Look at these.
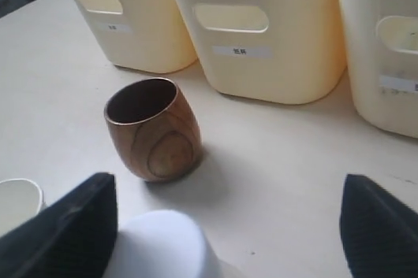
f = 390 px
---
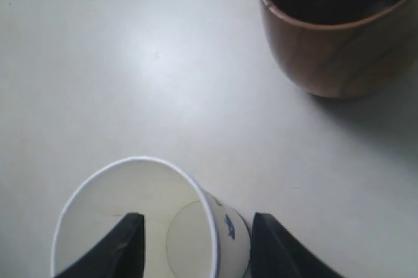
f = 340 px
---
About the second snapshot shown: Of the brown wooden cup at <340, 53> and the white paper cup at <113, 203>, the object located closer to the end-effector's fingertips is the white paper cup.
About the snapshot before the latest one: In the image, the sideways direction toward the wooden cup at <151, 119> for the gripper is left.
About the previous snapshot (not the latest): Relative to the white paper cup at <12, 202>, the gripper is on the right.
